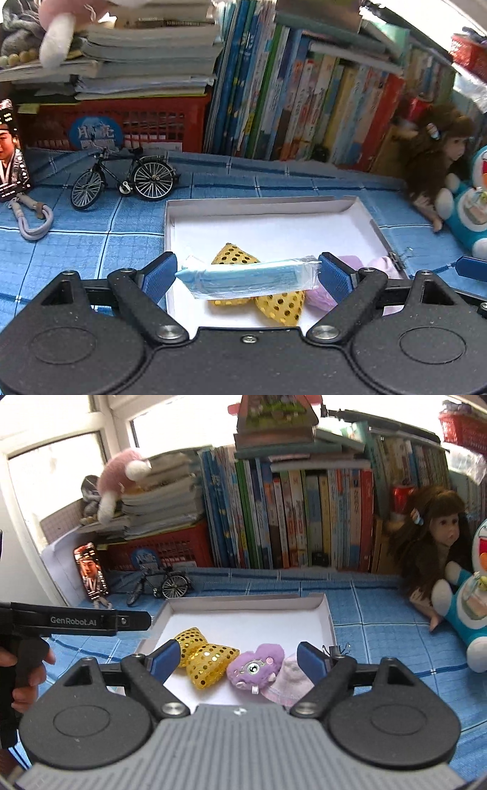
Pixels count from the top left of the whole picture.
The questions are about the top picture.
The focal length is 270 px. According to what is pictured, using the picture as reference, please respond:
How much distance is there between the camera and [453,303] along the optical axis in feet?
0.204

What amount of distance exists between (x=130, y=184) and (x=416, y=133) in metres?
0.546

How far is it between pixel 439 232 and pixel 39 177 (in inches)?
30.12

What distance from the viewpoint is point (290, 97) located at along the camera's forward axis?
44.3cm

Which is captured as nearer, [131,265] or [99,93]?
[131,265]

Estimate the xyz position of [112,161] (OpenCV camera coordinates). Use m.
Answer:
(-0.211, -0.057, 0.385)

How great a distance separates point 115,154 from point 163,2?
24.9 centimetres

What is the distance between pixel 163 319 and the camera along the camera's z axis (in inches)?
2.58

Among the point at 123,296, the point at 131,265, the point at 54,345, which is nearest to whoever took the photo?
the point at 54,345

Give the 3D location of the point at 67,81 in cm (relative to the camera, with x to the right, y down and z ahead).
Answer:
(-27.9, -18.2, 32.0)

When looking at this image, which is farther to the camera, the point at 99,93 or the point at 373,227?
the point at 373,227

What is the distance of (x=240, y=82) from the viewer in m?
0.387

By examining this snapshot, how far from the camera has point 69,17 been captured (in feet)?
0.791

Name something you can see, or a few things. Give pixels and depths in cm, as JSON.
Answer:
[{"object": "blue checked cloth", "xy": [73, 237], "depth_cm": 29.6}, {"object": "carabiner", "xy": [46, 226], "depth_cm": 28.2}, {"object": "gold sequin bow", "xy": [280, 304], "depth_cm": 25.6}, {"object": "white cardboard box", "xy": [265, 206], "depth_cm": 37.8}, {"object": "toy bicycle", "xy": [123, 181], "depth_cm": 37.6}, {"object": "pink plush", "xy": [85, 1], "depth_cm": 24.1}]

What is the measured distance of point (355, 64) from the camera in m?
0.414

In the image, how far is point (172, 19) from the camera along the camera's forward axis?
0.301 metres

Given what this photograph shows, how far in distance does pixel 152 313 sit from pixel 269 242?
0.294m

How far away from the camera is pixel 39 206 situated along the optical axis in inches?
11.96
